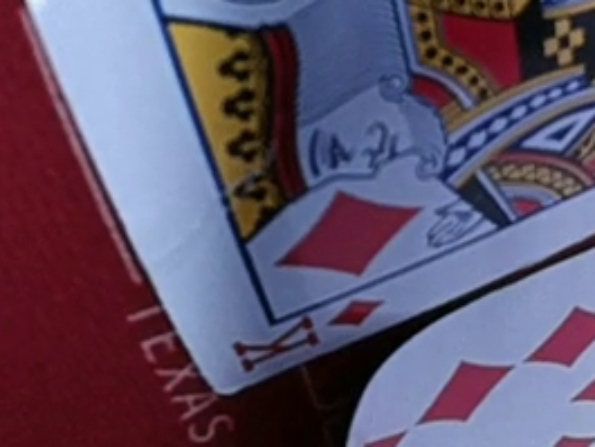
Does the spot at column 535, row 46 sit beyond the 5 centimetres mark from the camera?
Yes.

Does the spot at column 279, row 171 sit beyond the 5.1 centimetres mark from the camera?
Yes.

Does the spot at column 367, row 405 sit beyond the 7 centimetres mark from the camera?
Yes.

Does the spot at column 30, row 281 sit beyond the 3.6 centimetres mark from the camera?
Yes.

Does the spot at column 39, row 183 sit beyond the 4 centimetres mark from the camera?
Yes.

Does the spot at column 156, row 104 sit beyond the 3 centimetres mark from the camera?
Yes.

